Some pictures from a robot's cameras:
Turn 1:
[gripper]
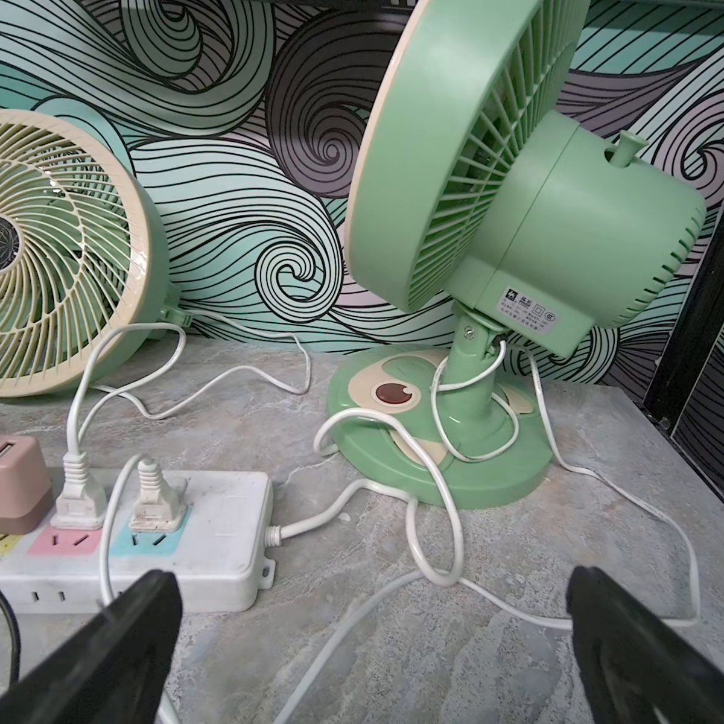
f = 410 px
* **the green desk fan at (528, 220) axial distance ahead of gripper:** 8.0 inches
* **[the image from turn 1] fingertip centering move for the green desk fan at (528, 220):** right 4.0 inches, up 1.8 inches
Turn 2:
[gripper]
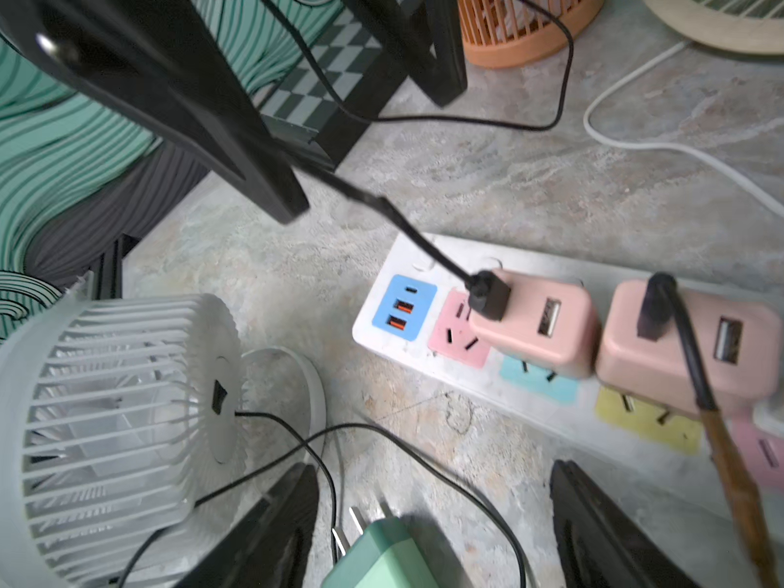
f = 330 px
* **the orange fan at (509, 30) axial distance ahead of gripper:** 11.0 inches
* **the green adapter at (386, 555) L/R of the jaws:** left
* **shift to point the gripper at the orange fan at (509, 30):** right 2.6 inches, up 5.8 inches
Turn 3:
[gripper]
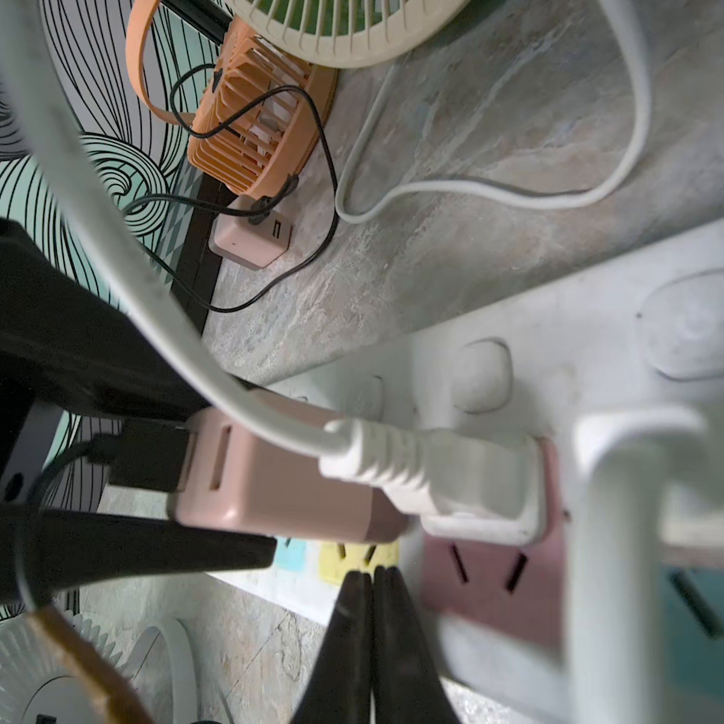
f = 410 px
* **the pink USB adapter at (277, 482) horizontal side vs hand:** left
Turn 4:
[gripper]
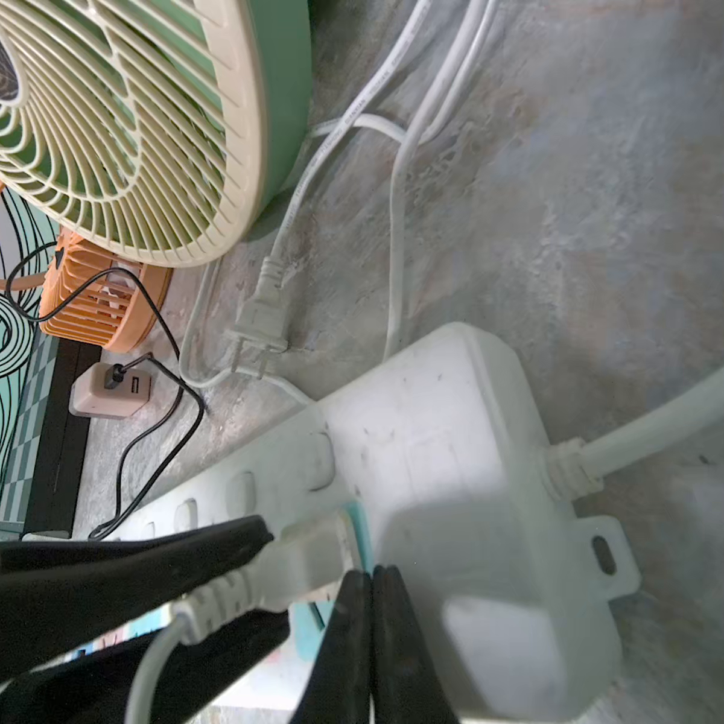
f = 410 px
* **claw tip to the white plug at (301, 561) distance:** 0.9 inches
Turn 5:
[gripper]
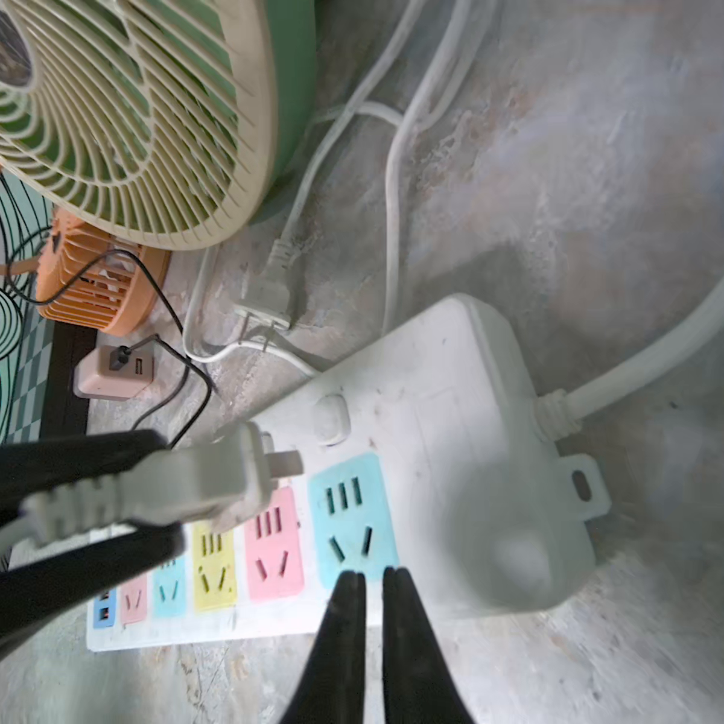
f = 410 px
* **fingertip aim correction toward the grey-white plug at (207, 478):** left 1.4 inches, up 1.0 inches
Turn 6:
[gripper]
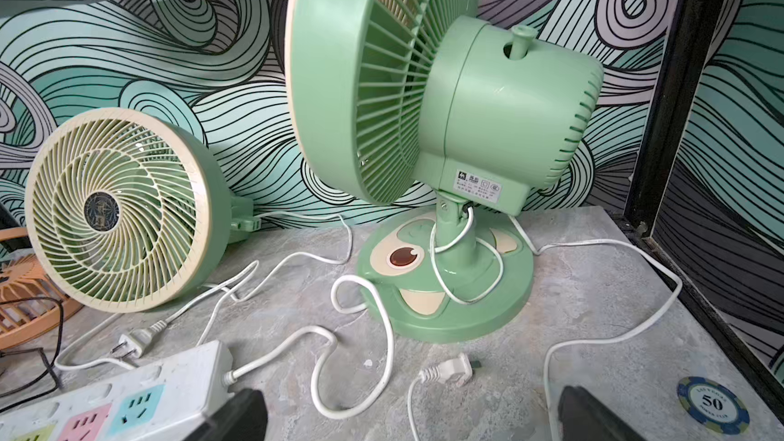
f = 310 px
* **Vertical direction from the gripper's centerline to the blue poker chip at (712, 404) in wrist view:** down
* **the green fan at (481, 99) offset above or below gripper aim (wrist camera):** up 2.6 inches
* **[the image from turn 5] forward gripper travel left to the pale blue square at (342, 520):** 1.5 inches
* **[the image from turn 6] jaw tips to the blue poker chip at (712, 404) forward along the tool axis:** 3.8 inches
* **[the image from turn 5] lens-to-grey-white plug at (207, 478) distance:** 3.6 inches
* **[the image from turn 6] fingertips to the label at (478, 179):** right 2.4 inches, up 0.1 inches, forward 7.8 inches
